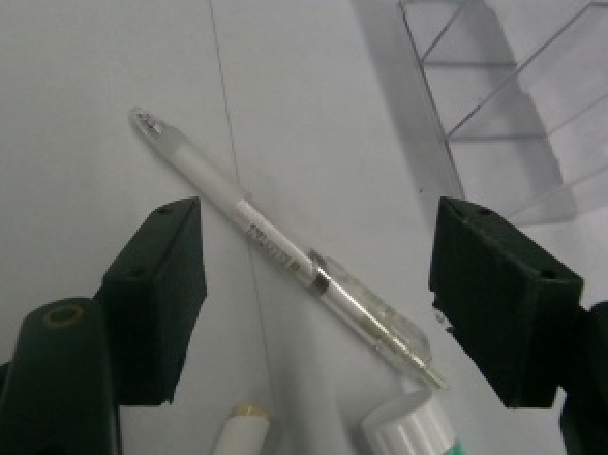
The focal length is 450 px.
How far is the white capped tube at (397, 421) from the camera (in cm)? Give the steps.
Actual size ≈ 2.6 cm
Opposite edges: (362, 421), (449, 421)
Size in the image = 449 - 362 = 87 px
Depth = focal length × actual size / size in the image = 450 × 2.6 / 87 = 13.4 cm
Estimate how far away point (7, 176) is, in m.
0.16
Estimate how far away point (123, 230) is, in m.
0.16
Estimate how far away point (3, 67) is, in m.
0.17
